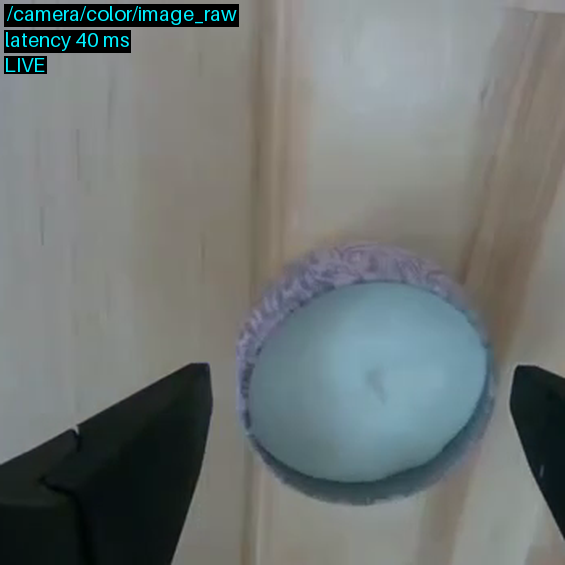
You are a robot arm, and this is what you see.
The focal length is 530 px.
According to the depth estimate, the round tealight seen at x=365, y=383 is 0.102 m from the camera.
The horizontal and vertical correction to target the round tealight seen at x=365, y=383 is 0.001 m left and 0.004 m up.
